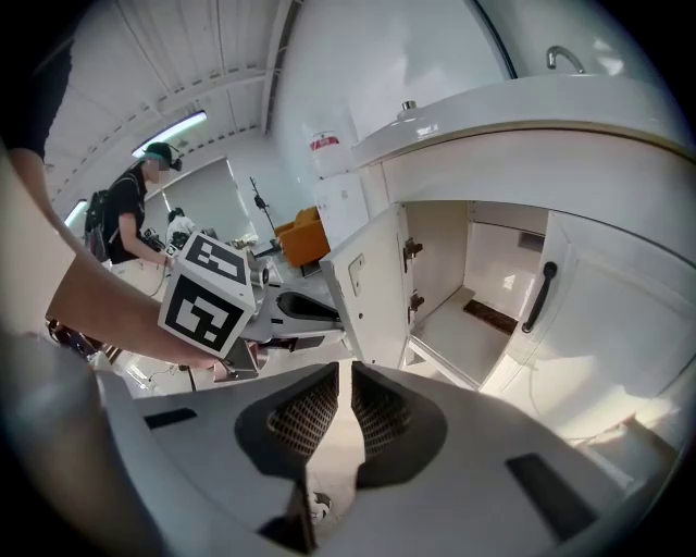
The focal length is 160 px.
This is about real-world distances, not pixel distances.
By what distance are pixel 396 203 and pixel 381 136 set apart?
13.4 centimetres

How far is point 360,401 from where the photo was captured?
0.298ft

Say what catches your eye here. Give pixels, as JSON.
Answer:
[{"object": "person", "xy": [131, 218]}, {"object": "open door", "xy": [376, 287]}]

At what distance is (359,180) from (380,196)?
35.25 inches

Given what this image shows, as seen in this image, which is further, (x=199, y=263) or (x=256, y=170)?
(x=256, y=170)

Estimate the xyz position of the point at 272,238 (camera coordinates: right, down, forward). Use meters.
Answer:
(-1.751, -0.927, 3.531)

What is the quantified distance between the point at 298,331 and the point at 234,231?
419.8cm

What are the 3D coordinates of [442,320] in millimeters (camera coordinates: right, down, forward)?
(353, 156, 563)

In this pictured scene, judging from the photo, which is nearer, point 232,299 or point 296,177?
point 232,299

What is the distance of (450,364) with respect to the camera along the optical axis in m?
0.419

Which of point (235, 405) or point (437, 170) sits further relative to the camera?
point (437, 170)

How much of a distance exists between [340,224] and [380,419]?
1173 millimetres

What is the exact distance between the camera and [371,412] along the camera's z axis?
0.081m

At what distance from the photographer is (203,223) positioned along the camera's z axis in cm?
290.5

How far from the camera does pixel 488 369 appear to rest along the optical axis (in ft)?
1.168

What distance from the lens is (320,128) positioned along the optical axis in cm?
88.3

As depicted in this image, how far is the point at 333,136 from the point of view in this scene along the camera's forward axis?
0.926m

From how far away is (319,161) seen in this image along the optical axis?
1.028 metres
